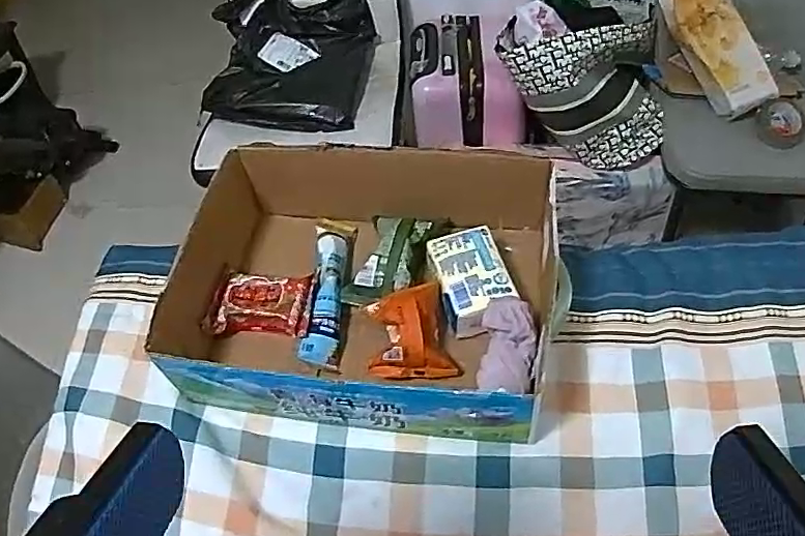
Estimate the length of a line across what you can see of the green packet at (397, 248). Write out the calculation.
Real span ≈ 9.5 cm
Opposite edges: (371, 303), (412, 218)
Apparent span = √((412 − 371)² + (303 − 218)²) = 94 px
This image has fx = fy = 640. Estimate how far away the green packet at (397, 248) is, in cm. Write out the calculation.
Distance from the camera = focal length × real span ÷ apparent span = 640 × 9.5 ÷ 94 = 64.7 cm
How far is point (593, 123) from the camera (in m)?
1.188
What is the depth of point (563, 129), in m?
1.217
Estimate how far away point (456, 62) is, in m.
1.251
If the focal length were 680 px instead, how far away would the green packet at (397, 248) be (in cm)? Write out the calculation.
Distance from the camera = focal length × real span ÷ apparent span = 680 × 9.5 ÷ 94 = 68.7 cm
